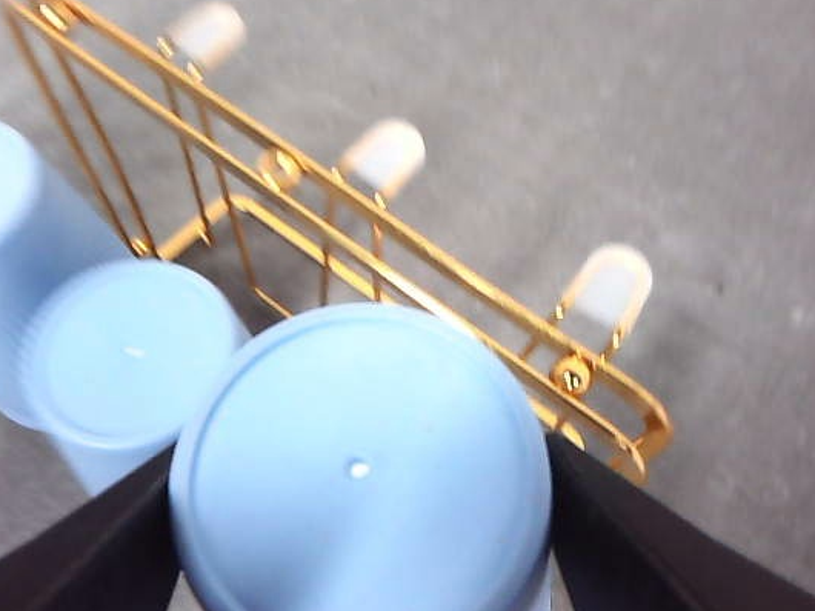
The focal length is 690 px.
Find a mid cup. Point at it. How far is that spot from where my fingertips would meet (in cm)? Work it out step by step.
Where the fingertips would meet: at (371, 461), depth ≈ 12.3 cm
Mid cup: at (125, 360), depth ≈ 18.7 cm
Forward = object depth - fingertip depth = 18.7 - 12.3 = 6.4 cm
Right of the fingertips ≈ -6.6 cm
Down from the fingertips ≈ -1.2 cm
Straight-line distance = √(forward² + right² + down²) = √(6.4² + (-6.6)² + (-1.2)²) = 9.3 cm
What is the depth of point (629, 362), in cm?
33.8
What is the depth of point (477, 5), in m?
0.453
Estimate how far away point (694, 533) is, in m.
0.088
